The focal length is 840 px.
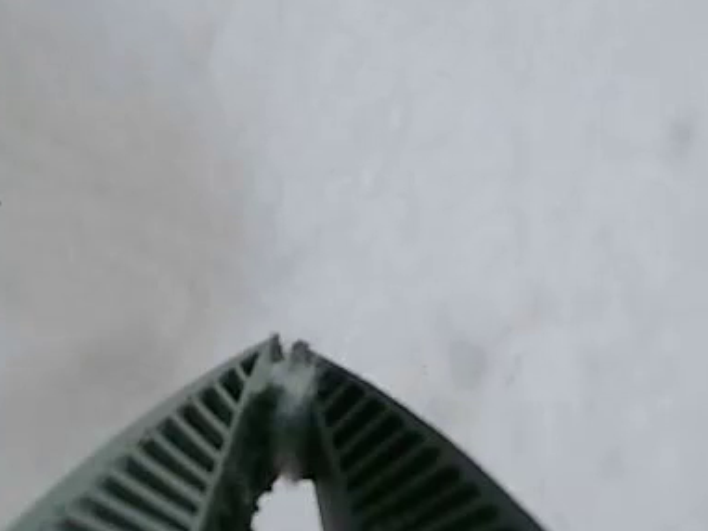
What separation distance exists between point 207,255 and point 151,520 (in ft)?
0.214

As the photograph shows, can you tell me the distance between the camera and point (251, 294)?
0.148m

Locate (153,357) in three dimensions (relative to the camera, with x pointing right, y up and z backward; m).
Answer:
(-0.035, -0.016, -0.147)

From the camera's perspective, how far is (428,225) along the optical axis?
0.151 meters

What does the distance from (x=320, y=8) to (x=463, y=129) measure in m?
0.034

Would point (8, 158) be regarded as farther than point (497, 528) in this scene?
Yes

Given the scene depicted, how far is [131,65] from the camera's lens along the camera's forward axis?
0.477 feet

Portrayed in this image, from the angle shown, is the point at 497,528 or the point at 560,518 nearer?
the point at 497,528

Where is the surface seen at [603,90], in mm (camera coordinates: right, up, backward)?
(45, 32, -152)

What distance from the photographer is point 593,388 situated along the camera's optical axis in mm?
154

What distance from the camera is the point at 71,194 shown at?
14.5 cm

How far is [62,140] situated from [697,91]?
0.376 ft

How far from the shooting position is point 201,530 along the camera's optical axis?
88 millimetres

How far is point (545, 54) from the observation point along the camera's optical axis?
15.1 cm

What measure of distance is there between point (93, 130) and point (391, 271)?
0.191 ft

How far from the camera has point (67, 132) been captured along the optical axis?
145 millimetres

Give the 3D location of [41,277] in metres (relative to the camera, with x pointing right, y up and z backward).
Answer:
(-0.054, -0.002, -0.145)

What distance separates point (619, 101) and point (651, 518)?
75 millimetres

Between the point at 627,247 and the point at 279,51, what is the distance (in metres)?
0.072

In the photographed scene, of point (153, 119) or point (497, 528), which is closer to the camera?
point (497, 528)

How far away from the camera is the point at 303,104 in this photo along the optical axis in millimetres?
148
